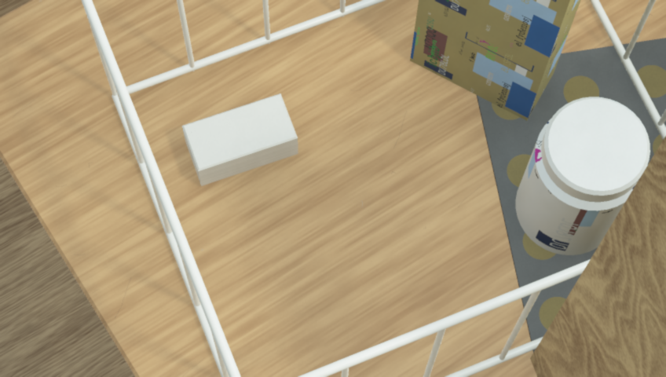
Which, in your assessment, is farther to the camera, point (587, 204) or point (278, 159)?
point (278, 159)

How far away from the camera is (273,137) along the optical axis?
880mm

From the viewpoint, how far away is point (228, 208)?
896mm

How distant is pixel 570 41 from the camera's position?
3.079ft

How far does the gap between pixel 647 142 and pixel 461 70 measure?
0.492 feet

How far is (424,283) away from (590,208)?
0.128 metres

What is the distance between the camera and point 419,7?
0.857 meters

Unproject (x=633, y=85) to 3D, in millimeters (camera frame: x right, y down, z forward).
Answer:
(193, -66, 925)

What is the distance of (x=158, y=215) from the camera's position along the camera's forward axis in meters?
0.894

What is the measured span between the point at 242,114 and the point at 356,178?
83 mm

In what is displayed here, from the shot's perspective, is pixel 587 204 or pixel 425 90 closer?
pixel 587 204

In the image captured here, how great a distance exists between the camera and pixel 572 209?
2.644 feet

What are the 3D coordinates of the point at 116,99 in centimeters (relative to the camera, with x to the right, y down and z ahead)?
(-13.7, -5.6, 91.1)

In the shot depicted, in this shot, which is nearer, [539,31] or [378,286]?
[539,31]

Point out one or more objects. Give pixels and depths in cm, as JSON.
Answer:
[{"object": "block", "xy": [240, 139], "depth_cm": 87.9}]

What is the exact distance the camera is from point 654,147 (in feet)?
2.989

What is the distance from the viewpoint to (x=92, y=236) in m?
0.889

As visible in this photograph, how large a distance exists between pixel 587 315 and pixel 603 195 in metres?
0.099
